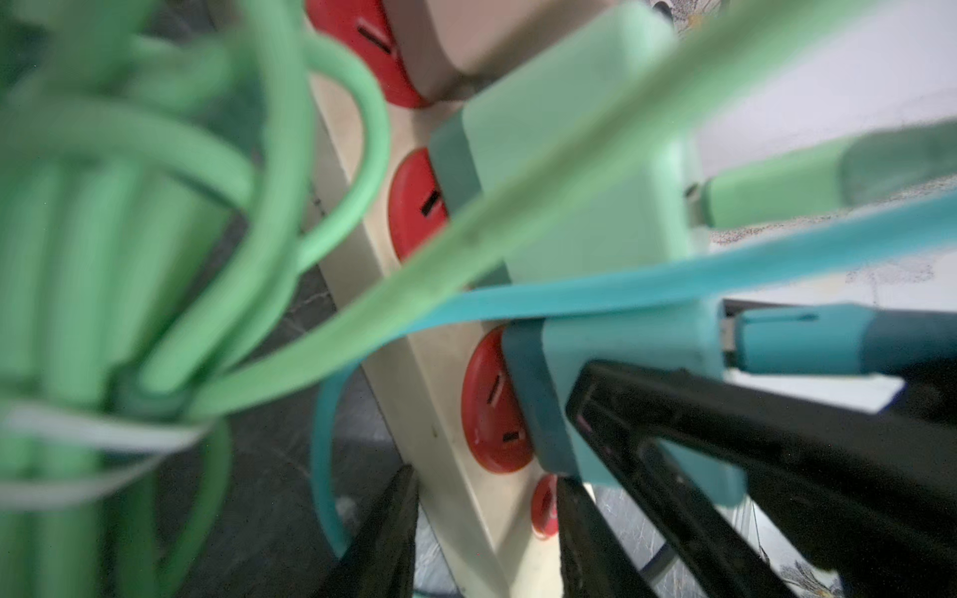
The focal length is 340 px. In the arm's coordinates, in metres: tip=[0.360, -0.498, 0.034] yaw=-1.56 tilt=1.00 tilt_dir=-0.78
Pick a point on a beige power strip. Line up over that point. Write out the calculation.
Beige power strip: pixel (476, 505)
Going straight down, the gripper lands at: (486, 484)
Error right in the picture ≈ -0.008 m
Error up in the picture ≈ -0.002 m
Picture right, in the arm's axes = (cos(yaw), sin(yaw)) = (cos(-1.56), sin(-1.56)) = (0.011, -1.000)
Picture up, in the arm's axes = (-sin(yaw), cos(yaw)) = (1.000, 0.011)
Move = error right * picture right + error up * picture up = -0.008 * (0.011, -1.000) + (-0.002) * (1.000, 0.011) = (-0.002, 0.008) m
Goal = tip + move = (0.360, -0.498) + (-0.002, 0.008) = (0.358, -0.490) m
Length of the move = sqrt((-0.002)^2 + 0.008^2) = 0.008 m
Lined up before the move (within 0.02 m)? 0.008 < 0.02, so yes
